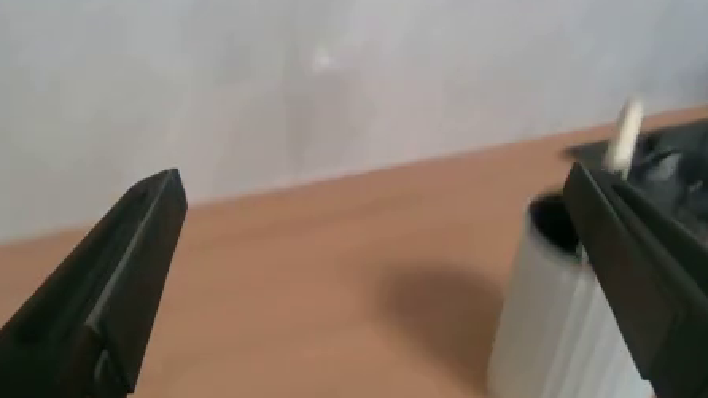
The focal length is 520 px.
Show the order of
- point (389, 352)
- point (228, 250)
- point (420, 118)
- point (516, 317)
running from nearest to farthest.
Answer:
point (516, 317)
point (389, 352)
point (228, 250)
point (420, 118)

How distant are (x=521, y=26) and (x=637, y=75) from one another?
360mm

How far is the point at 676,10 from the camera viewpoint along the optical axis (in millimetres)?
1064

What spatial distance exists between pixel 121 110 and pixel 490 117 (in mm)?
662

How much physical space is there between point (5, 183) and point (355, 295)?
0.53m

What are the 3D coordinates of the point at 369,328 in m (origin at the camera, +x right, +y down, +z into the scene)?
(0.017, 0.148, 0.596)

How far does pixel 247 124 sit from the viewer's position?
2.727ft

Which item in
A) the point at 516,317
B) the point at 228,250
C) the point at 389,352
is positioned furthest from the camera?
the point at 228,250

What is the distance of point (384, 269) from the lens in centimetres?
68.8

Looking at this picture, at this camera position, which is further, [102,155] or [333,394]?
[102,155]

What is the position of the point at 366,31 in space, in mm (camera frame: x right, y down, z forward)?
(18, -265, 824)

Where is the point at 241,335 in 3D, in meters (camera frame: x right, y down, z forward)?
(-0.129, 0.154, 0.582)

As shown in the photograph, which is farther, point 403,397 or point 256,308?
point 256,308

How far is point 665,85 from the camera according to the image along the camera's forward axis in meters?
1.17

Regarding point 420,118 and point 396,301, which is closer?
point 396,301

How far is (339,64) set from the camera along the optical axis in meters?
0.84

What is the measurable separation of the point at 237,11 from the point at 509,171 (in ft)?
1.76

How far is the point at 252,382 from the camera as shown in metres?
0.53

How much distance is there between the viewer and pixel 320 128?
2.909 ft

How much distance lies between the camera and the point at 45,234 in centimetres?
73.6

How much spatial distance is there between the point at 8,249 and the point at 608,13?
3.575ft

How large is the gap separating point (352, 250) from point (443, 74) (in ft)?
1.26

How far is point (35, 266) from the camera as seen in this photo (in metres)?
0.68
